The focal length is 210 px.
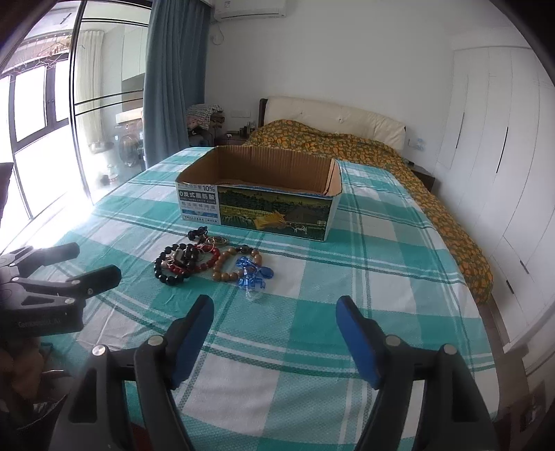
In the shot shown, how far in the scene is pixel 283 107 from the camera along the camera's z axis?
208.0 cm

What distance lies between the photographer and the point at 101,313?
206 mm

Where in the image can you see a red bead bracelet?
(208,262)

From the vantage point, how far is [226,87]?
214.8 cm

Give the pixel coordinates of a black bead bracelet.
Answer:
(167,274)

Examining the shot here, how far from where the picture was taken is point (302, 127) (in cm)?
202.5

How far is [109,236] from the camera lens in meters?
0.33

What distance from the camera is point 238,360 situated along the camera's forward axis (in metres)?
0.19

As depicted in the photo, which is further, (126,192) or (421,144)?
(421,144)

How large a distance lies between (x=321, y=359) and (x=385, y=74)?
9.233 feet

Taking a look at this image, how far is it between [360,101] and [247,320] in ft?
8.65

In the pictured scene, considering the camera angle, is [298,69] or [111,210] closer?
[111,210]

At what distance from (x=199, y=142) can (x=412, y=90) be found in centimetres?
262.7

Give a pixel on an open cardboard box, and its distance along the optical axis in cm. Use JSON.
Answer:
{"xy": [264, 205], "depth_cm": 33.7}

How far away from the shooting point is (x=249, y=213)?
1.157 feet

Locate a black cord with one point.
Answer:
[198, 232]

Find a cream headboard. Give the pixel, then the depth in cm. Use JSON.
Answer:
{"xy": [333, 118], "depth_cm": 201.9}

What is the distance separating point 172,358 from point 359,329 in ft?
0.26

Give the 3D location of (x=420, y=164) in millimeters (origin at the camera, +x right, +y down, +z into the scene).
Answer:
(1942, -1002, 2194)

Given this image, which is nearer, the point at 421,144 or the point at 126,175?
the point at 421,144

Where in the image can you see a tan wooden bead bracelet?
[225,275]

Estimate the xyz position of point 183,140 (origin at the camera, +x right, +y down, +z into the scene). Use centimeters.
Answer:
(-89.6, -99.3, 182.2)

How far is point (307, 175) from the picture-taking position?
1.603ft
